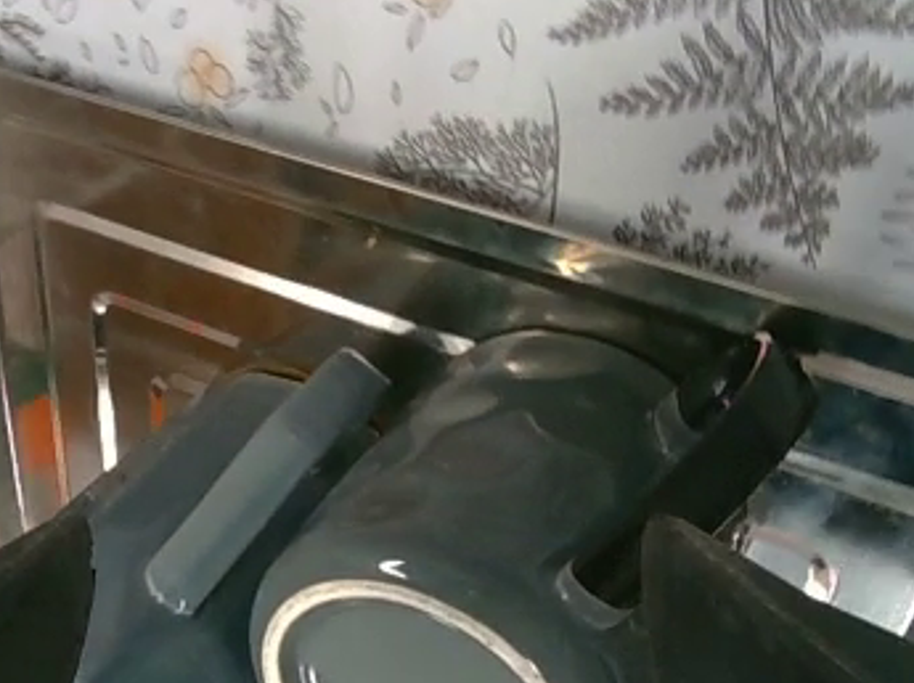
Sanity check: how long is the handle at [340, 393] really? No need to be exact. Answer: I make the handle at [340, 393] about 7 centimetres.
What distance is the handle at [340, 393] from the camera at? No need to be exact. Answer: It's 24 centimetres away.
